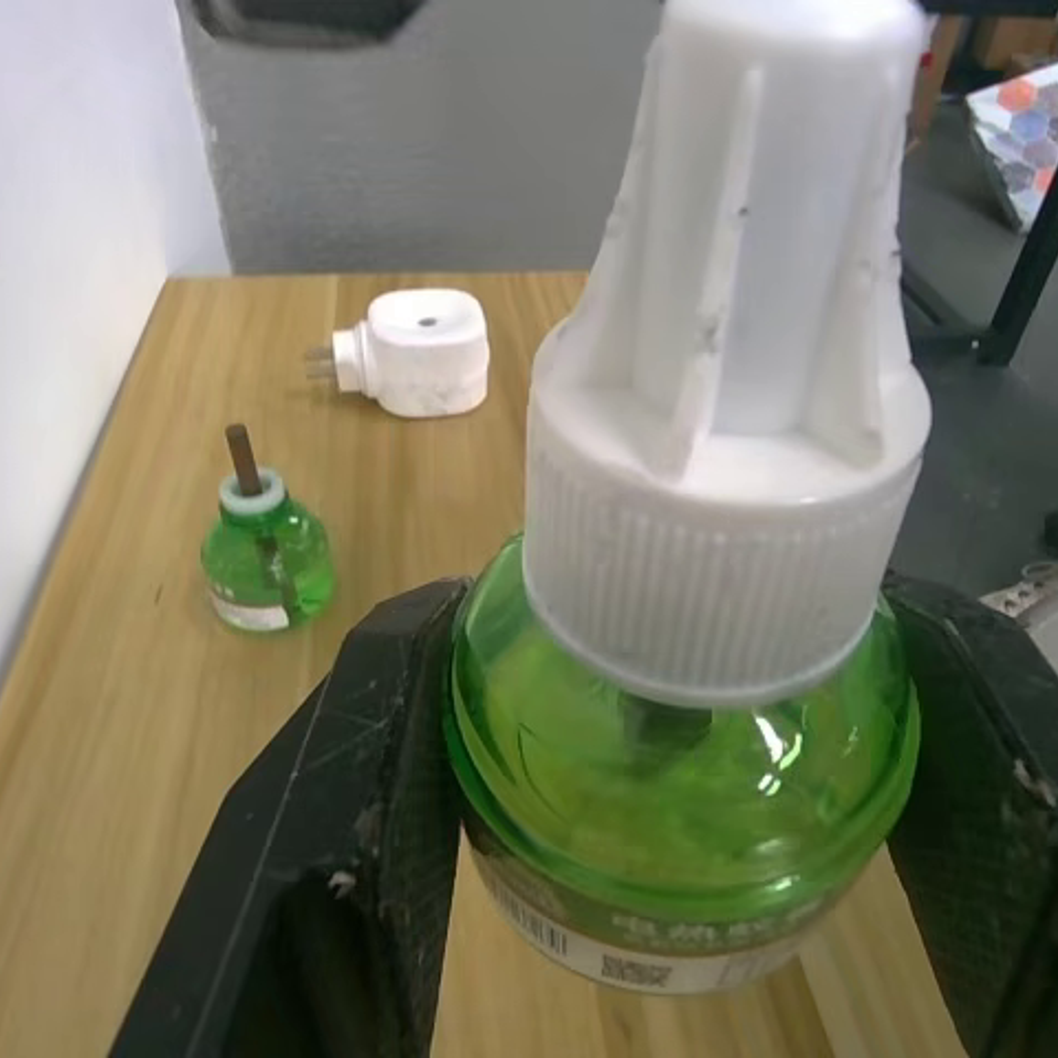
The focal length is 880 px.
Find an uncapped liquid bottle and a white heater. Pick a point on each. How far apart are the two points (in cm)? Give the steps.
Uncapped liquid bottle: pixel (265, 563), depth ≈ 28.0 cm
White heater: pixel (415, 355), depth ≈ 37.9 cm
Offset across the image ≈ 9.0 cm
Depth offset = 37.9 - 28.0 = 9.9 cm
Straight-line distance = √(offset across the image² + depth offset²) = √(9.0² + 9.9²) = 13.4 cm
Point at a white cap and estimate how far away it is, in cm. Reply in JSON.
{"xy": [735, 373], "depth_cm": 5.7}
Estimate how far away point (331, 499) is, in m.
0.359
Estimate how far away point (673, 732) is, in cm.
6.5
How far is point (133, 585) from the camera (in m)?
0.316
